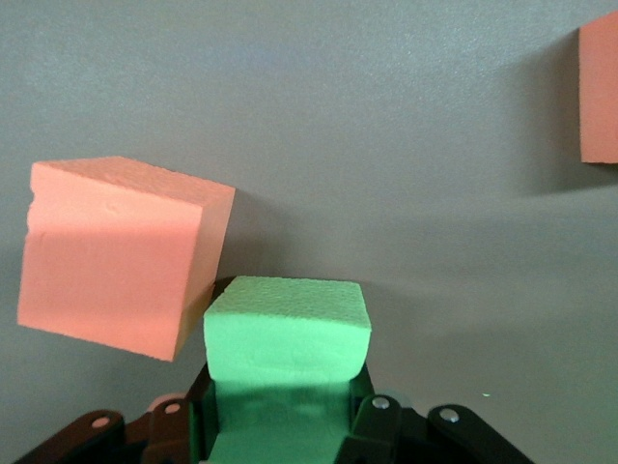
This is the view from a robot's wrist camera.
**Guess how far point (515,248) is from the lens.**
19.1 cm

**Guess how far point (324,386) is from the lens.**
12.8 cm

**Guess how far point (349,184) is from the lens.**
18.5 cm

**Guess how far point (106,304) is from the lens.**
13.5 cm

